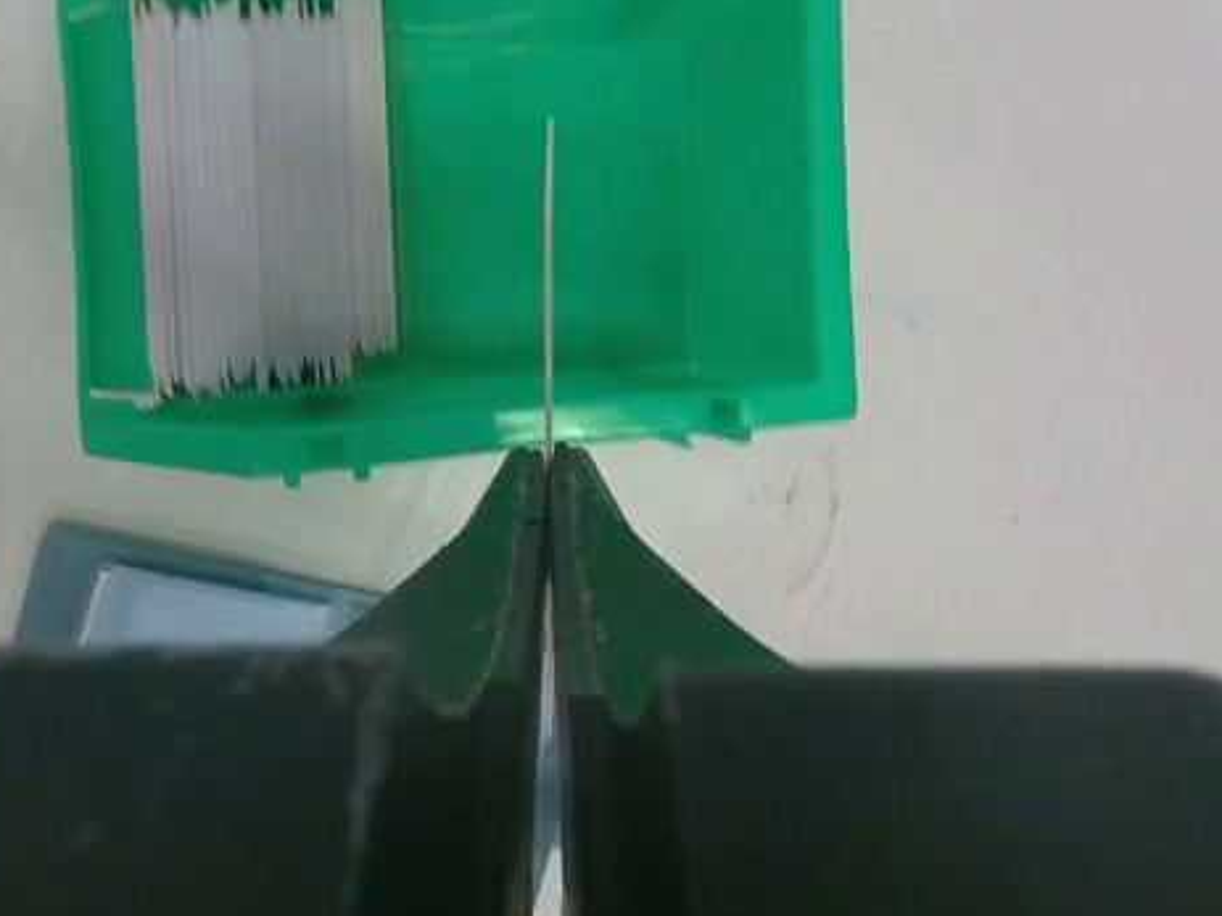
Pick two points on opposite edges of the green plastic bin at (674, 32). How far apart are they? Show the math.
Real size ≈ 18.1 cm
Edges: (76, 190), (843, 156)
Size in the image = √((843 − 76)² + (190 − 156)²) = 768 px
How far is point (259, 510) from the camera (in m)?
0.28
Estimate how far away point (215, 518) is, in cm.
28.1
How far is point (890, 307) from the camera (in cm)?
33.3
